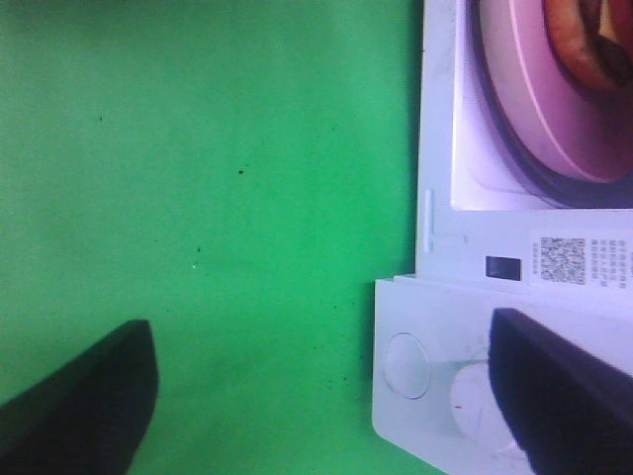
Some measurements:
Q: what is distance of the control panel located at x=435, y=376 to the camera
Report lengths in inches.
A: 9.9 inches
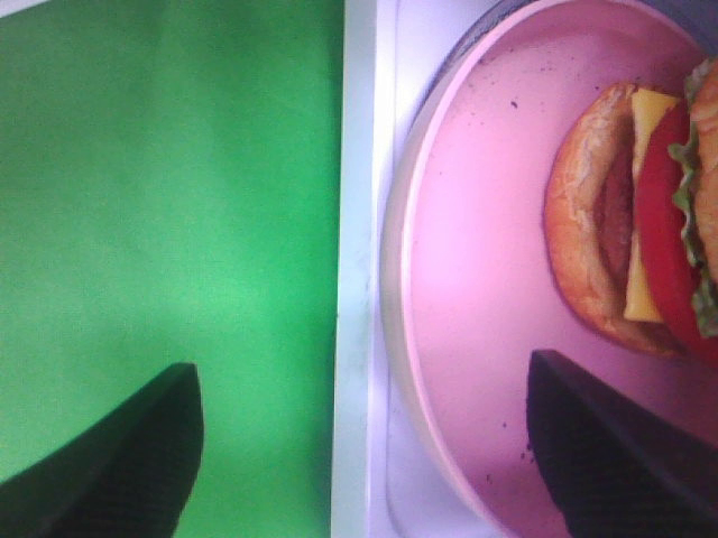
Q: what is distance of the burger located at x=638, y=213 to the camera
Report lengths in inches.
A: 8.0 inches
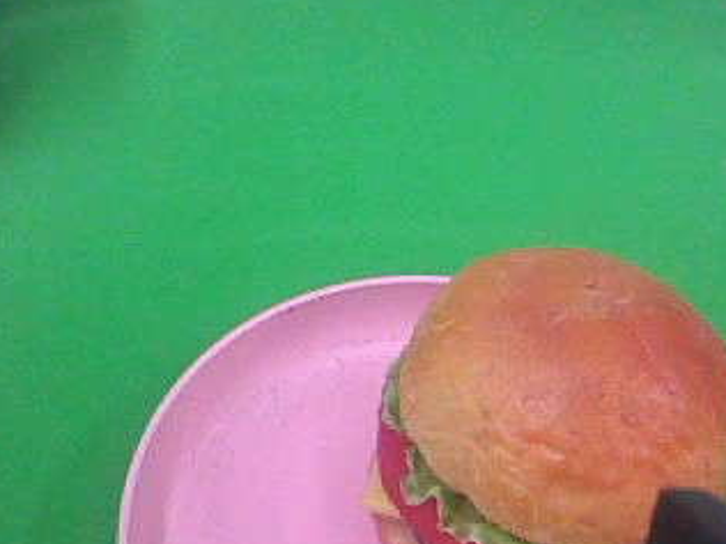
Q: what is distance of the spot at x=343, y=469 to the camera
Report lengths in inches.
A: 15.7 inches
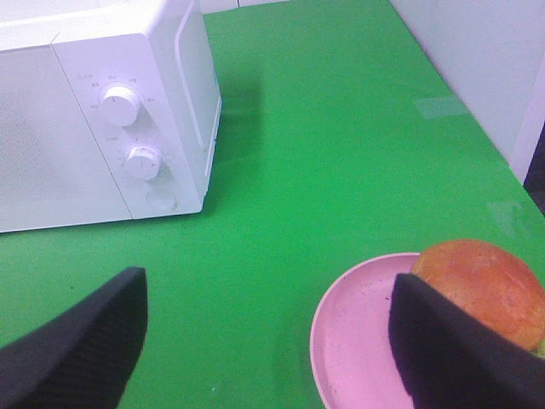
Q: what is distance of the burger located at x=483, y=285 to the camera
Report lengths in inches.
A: 11.6 inches
